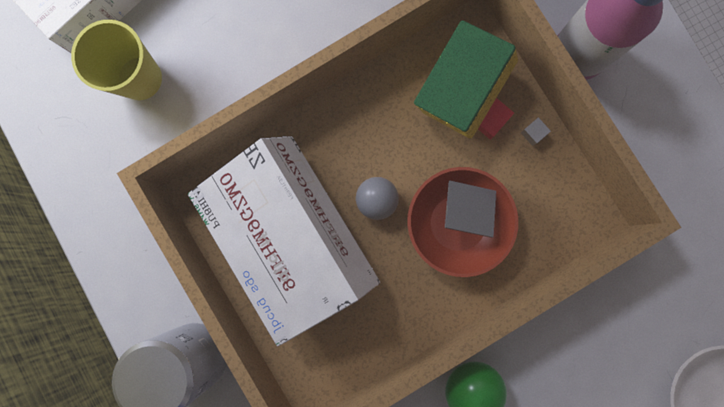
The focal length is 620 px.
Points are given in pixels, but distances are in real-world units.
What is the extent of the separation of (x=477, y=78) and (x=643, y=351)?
313mm

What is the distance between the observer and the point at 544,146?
2.041 ft

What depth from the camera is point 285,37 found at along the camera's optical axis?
2.100 ft

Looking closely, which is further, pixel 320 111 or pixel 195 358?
pixel 320 111

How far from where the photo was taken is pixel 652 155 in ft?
2.04

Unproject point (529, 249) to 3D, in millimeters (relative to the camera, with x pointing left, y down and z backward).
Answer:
(-166, 45, -615)

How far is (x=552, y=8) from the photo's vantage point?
63.5 cm

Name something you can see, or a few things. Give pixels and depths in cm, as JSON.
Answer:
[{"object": "cube", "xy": [535, 131], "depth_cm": 60.5}, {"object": "sponge", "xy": [466, 79], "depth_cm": 56.7}, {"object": "can", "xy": [167, 371], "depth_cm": 49.8}, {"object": "ball", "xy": [377, 198], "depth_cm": 58.2}]

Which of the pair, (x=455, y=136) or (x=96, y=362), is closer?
(x=455, y=136)

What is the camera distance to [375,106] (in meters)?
0.63

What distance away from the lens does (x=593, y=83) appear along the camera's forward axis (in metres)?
0.63

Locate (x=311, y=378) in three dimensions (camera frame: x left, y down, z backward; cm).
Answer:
(4.9, 17.2, -61.2)

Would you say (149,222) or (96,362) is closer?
(149,222)

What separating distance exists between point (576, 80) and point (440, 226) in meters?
0.18

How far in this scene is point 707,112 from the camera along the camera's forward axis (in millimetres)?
623

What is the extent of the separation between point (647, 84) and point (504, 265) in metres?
0.23

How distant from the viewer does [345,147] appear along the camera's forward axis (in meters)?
0.63

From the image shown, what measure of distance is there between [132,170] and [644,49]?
20.15 inches
